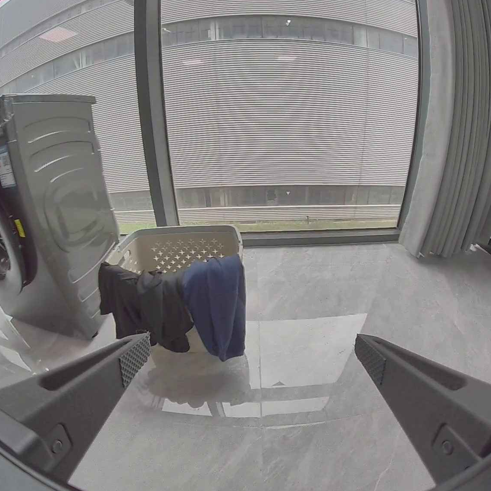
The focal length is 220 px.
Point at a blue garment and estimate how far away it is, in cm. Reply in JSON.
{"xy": [213, 285], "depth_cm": 49.5}
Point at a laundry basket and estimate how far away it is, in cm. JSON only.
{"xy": [164, 248], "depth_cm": 76.2}
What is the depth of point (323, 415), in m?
0.463
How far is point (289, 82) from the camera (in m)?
1.004
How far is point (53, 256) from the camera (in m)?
0.534
